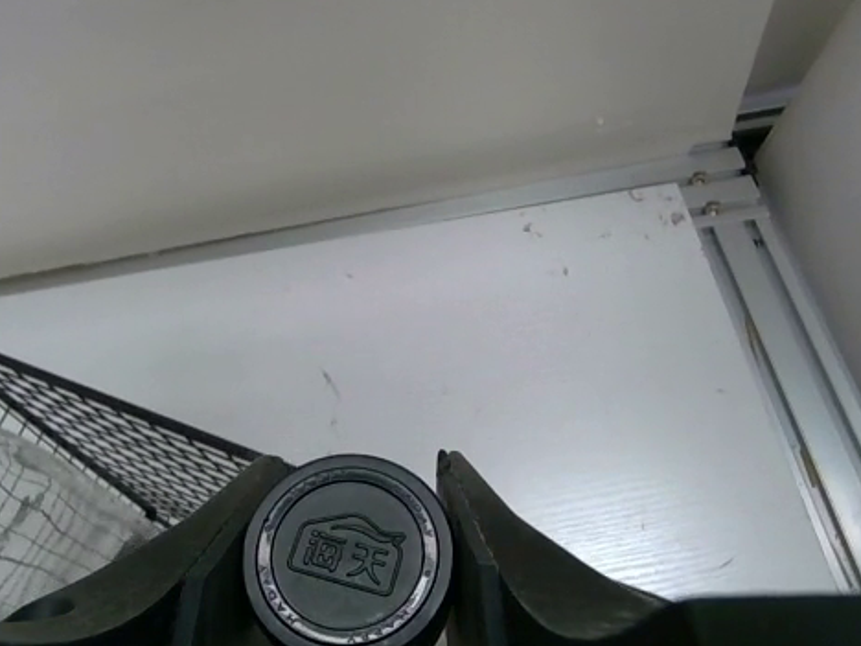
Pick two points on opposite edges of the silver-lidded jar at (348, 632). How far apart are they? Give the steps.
Actual size ≈ 2.4 cm
Edges: (269, 635), (441, 630)
Size in the image = √((441 − 269)² + (635 − 630)²) = 172 px
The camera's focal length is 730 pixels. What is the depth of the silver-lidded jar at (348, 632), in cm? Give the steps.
Depth = focal length × actual size ÷ size in the image = 730 × 2.4 ÷ 172 = 10.2 cm
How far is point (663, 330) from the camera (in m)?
0.461
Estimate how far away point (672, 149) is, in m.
0.549
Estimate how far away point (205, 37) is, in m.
0.431
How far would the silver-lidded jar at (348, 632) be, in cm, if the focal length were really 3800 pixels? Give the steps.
Depth = focal length × actual size ÷ size in the image = 3800 × 2.4 ÷ 172 = 53.0 cm
